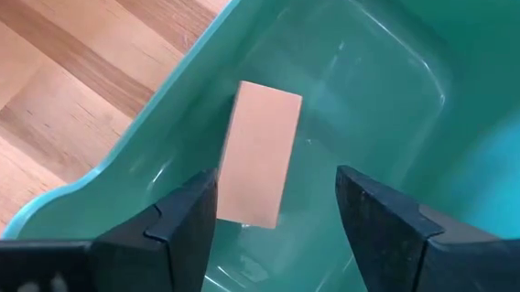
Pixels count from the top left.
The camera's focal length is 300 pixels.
Query: After a left-right mirror of this image, would the part of the teal bin located at <393, 81> sit in the right or left half?
a: left
b: right
Result: a
Query: After a left-right mirror of this image, would the part of the teal bin located at <393, 81> sit in the left or right half?
a: left
b: right
Result: a
